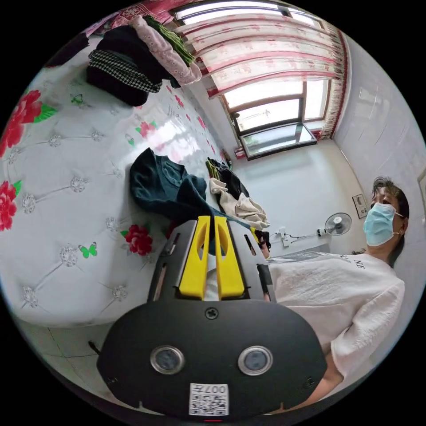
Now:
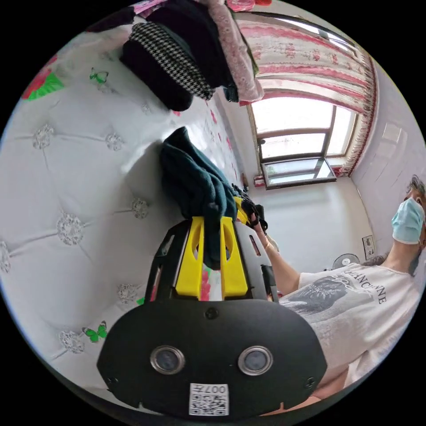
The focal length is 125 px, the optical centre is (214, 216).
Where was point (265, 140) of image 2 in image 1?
[238, 113]
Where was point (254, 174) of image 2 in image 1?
[233, 147]
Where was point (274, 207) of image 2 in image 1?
[258, 175]
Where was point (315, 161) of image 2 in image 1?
[294, 127]
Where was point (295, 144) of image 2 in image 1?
[270, 113]
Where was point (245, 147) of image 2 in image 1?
[220, 124]
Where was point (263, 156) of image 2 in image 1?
[240, 129]
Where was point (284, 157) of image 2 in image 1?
[261, 127]
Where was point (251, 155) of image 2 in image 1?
[227, 130]
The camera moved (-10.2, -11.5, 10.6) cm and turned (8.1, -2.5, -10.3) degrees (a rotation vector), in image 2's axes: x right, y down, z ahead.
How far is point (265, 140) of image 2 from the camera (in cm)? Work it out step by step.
Match in image 1: (238, 113)
Lens distortion: too large to triangulate
Depth ≈ 218.3 cm
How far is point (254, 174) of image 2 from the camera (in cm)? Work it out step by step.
Match in image 1: (233, 147)
Lens distortion: too large to triangulate
Depth ≈ 262.4 cm
